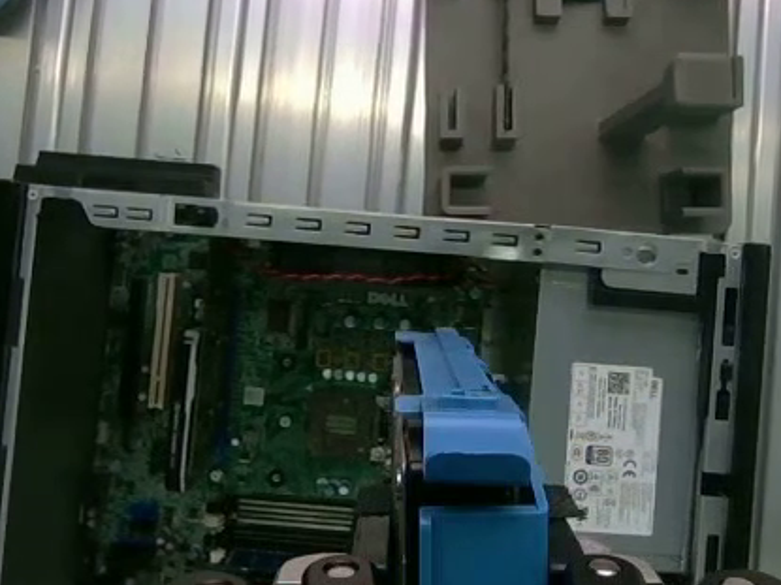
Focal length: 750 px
1. Along whichever side is longest, how long is the white sticker near 612,397 (inches)? Reply in plain English.
Probably 3.0 in.
2. In this image, which is closer: the green motherboard or the white sticker near 612,397? Reply in plain English.
That would be the white sticker.
3. For my lab report, what is the width of the white sticker near 612,397 (inches)? Reply in plain English.
About 1.6 in, judging by the image.
